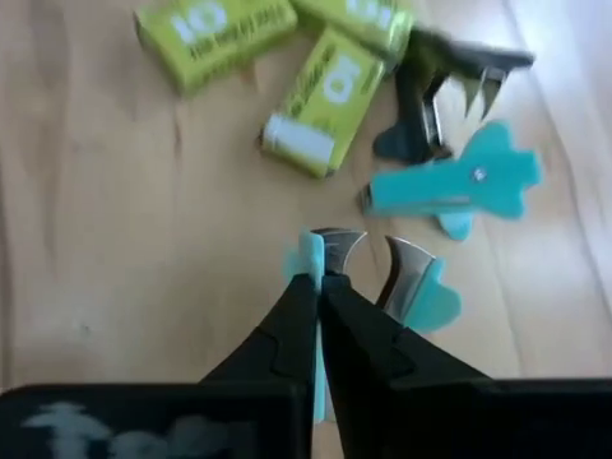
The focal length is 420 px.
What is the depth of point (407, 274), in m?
0.142
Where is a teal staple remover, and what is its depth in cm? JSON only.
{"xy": [448, 189], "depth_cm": 13.5}
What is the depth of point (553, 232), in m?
0.183
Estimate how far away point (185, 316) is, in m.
0.132
